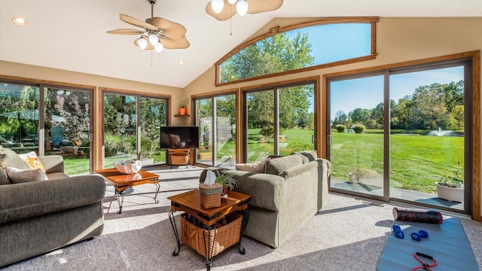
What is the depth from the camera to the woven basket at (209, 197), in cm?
180.5
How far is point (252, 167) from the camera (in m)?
2.504
